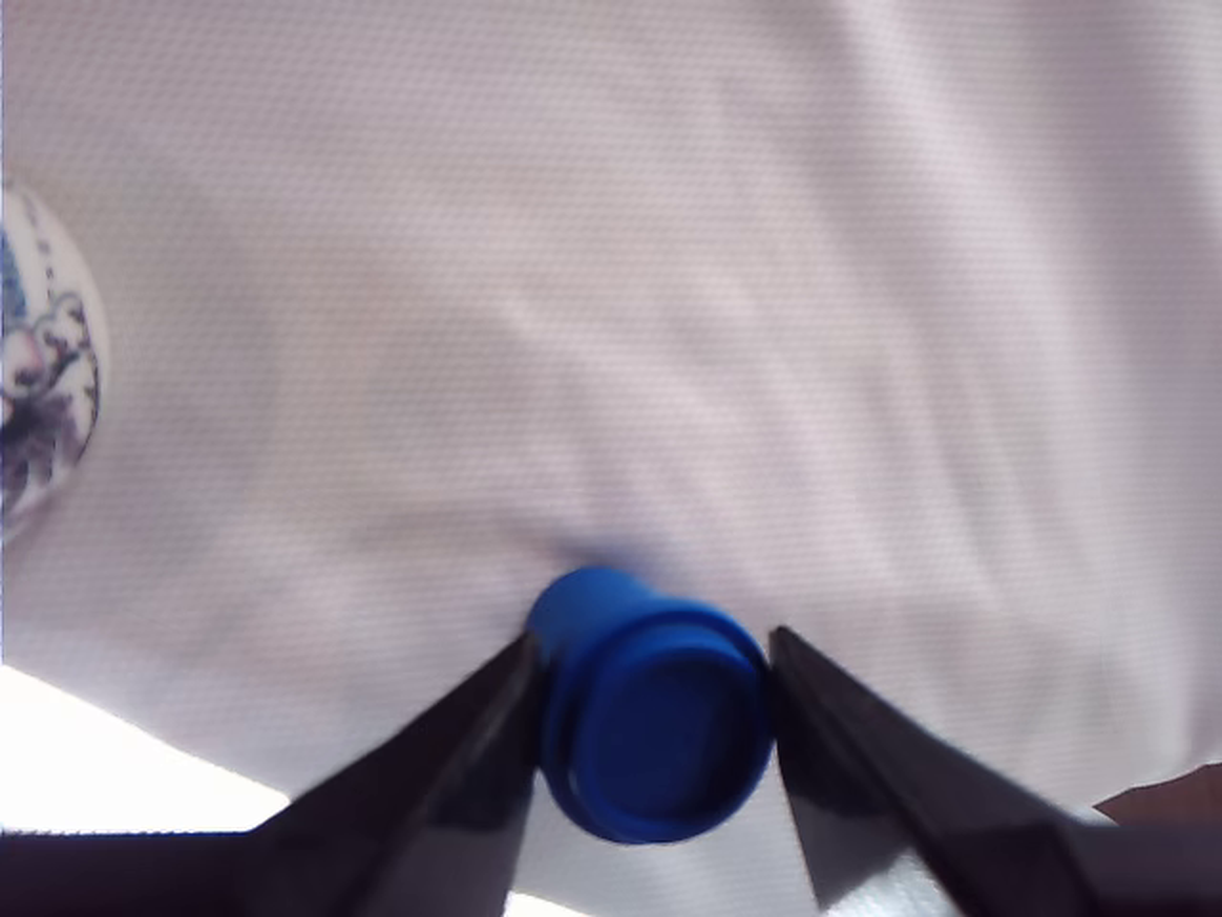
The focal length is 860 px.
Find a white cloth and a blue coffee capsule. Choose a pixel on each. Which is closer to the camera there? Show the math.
White cloth: pixel (764, 289), depth ≈ 16.4 cm
Blue coffee capsule: pixel (650, 736), depth ≈ 12.1 cm
Depths: 12.1 < 16.4
Answer: blue coffee capsule
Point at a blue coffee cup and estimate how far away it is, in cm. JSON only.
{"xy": [35, 373], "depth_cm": 10.7}
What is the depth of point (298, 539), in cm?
15.0
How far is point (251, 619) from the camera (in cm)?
14.9
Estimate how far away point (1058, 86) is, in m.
0.17
